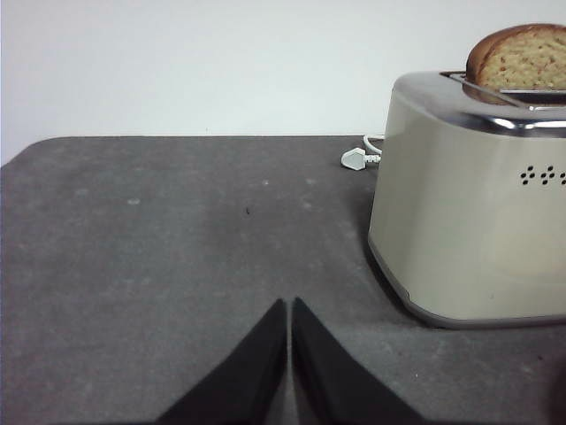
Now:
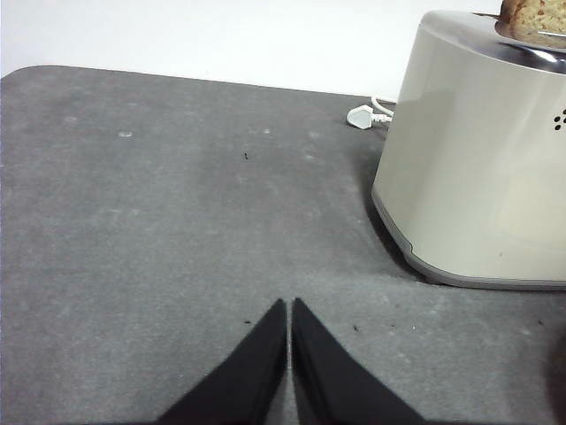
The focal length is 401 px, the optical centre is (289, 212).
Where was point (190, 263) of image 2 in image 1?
[201, 328]
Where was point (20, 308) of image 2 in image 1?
[47, 389]
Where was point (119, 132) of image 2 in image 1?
[128, 199]
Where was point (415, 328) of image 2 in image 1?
[418, 375]
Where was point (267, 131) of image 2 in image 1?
[266, 183]
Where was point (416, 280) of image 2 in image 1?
[417, 325]
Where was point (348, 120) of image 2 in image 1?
[343, 163]
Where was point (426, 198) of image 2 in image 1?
[416, 249]
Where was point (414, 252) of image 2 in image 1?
[411, 300]
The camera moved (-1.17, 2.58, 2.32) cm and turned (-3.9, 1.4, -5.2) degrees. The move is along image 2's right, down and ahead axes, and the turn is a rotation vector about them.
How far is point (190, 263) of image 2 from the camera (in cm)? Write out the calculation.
Match in image 1: (201, 328)
Lens distortion: small
With the camera's turn undone = (201, 328) rotated by (3.9, -1.4, 5.2) degrees = (183, 291)
Shift in y = 291 - 263 = 28 px
Pixels from centre = 291 - 212 = 79 px
Depth = (focal length * move down - pixels from centre * move ahead) / shift = (401 * 2.58 - 79 * 2.32) / 28 = (1034.58 - 183.28) / 28 = 851.3 / 28 = 30.4 cm
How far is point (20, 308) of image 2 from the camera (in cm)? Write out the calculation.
Match in image 1: (47, 389)
Lens distortion: small
With the camera's turn undone = (47, 389) rotated by (3.9, -1.4, 5.2) degrees = (26, 337)
Shift in y = 337 - 308 = 29 px
Pixels from centre = 337 - 212 = 125 px
Depth = (focal length * move down - pixels from centre * move ahead) / shift = (401 * 2.58 - 125 * 2.32) / 29 = (1034.58 - 290) / 29 = 744.58 / 29 = 25.7 cm
